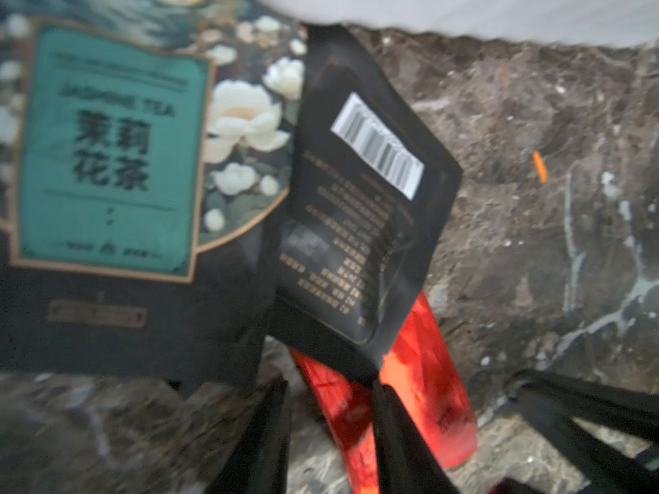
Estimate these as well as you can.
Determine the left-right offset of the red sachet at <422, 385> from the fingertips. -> right: 3.1 cm
